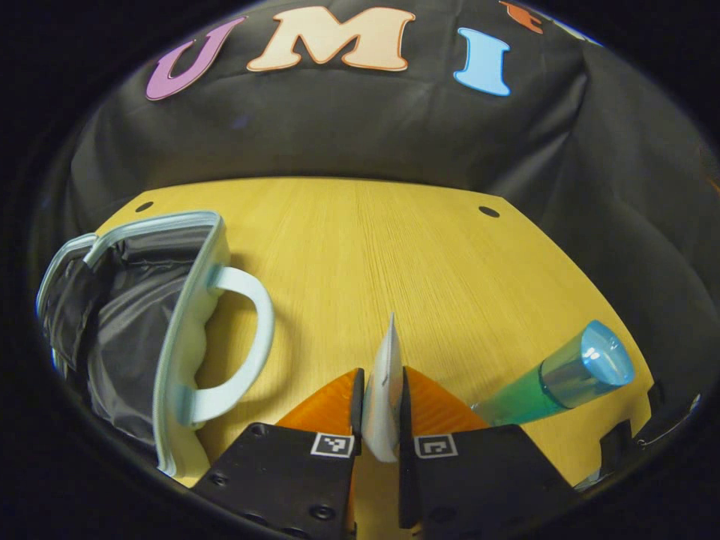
sensor-to-surface at column 463, row 383 distance:
179 millimeters
deeper object, the surface at column 403, row 95 vs the surface at column 401, row 439:
the surface at column 403, row 95
camera-nearest of the surface at column 486, row 187 and the surface at column 436, row 239:
the surface at column 436, row 239
the surface at column 255, row 172 depth from viewpoint:
520 millimeters
real distance the surface at column 255, row 172 to the surface at column 403, row 95:
404 millimeters
the surface at column 375, row 218 distance from viewpoint:
409 millimeters
the surface at column 463, row 383 distance from the surface at column 375, row 218:
324 millimeters
